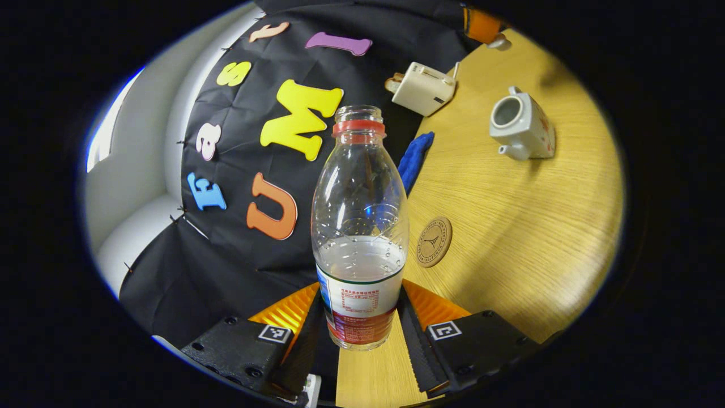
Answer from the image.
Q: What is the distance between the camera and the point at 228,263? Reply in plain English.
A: Looks like 692 mm.
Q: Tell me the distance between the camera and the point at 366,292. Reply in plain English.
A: Looks like 89 mm.
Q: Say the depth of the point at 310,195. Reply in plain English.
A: It's roughly 648 mm from the lens.
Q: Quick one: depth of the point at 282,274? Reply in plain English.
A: I'd say 738 mm.
